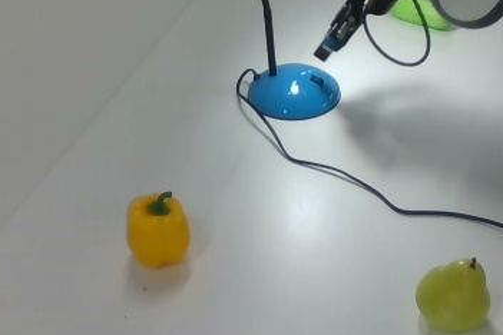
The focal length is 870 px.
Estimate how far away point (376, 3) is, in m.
1.149
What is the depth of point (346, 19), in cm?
117.5
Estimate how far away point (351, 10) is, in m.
1.165
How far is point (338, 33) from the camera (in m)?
1.170
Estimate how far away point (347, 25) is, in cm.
117.3
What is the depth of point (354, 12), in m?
1.165
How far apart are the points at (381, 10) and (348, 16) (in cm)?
4.4
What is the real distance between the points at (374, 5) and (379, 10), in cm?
1.3
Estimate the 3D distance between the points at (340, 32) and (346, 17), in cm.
2.1
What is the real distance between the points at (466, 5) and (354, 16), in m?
0.211
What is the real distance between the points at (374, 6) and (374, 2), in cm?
0.8
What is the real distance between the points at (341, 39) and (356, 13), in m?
0.039
